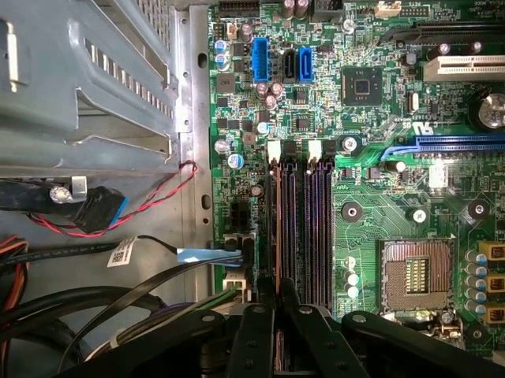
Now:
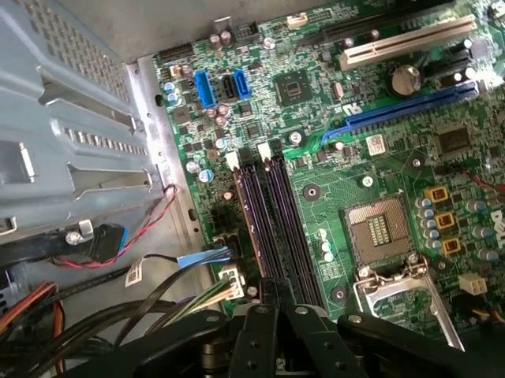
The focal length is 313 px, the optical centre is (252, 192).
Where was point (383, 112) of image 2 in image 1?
[458, 140]
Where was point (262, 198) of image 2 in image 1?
[294, 204]
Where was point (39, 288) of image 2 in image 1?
[5, 242]
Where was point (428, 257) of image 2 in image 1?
[464, 320]
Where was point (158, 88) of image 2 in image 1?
[206, 45]
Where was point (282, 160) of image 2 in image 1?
[331, 165]
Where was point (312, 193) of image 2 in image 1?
[352, 213]
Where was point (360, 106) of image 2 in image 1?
[432, 128]
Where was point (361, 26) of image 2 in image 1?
[462, 34]
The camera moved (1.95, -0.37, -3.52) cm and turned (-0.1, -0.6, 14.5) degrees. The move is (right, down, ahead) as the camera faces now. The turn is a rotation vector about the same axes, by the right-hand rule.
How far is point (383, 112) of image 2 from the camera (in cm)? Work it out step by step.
Same point in image 1: (458, 140)
Lens distortion: small
Corrected for the turn = (458, 140) rotated by (0.1, 0.6, -14.5) degrees = (443, 88)
Parallax in x = 443 - 383 = 60 px
Pixels from centre = 443 - 252 = 191 px
Depth = (focal length * move right - pixels from centre * move ahead) / parallax = (313 * 1.95 - 191 * (-3.52)) / 60 = (610.35 - (-672.32)) / 60 = 1282.67 / 60 = 21.4 cm
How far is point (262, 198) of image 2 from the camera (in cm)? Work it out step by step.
Same point in image 1: (294, 204)
Lens distortion: small
Corrected for the turn = (294, 204) rotated by (0.1, 0.6, -14.5) degrees = (299, 192)
Parallax in x = 299 - 262 = 37 px
Pixels from centre = 299 - 252 = 47 px
Depth = (focal length * move right - pixels from centre * move ahead) / parallax = (313 * 1.95 - 47 * (-3.52)) / 37 = (610.35 - (-165.44)) / 37 = 775.79 / 37 = 21.0 cm
